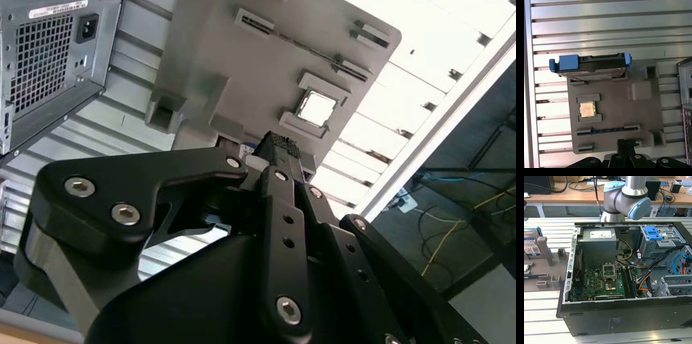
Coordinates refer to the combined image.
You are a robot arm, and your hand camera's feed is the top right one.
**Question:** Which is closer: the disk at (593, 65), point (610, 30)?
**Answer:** The disk at (593, 65).

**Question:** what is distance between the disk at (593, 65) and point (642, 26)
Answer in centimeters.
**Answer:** About 22.7 centimeters.

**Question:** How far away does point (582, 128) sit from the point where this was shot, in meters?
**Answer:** About 0.359 meters.

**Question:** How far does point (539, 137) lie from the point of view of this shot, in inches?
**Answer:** About 14.8 inches.

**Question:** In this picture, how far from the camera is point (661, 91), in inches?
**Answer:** About 14.8 inches.

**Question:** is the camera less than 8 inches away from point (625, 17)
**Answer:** No.

